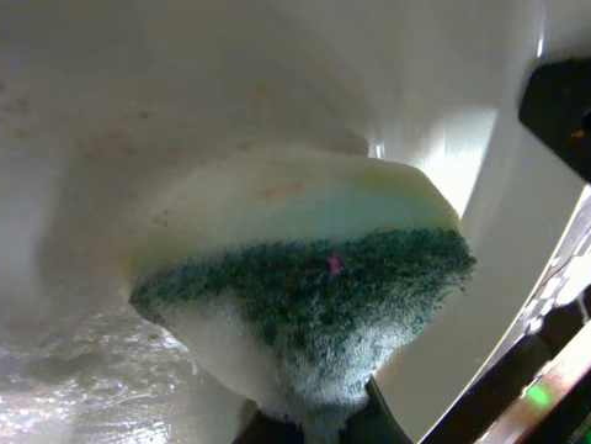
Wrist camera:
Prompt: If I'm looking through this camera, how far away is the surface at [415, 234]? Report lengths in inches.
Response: 2.7 in

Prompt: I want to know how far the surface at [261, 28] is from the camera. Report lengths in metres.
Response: 0.064 m

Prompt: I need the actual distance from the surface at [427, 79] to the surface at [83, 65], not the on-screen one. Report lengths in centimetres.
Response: 6.5 cm

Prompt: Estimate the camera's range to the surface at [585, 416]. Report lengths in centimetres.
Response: 35.2 cm

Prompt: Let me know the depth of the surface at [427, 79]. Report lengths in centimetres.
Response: 8.5 cm

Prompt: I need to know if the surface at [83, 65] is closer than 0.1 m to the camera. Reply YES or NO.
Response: YES

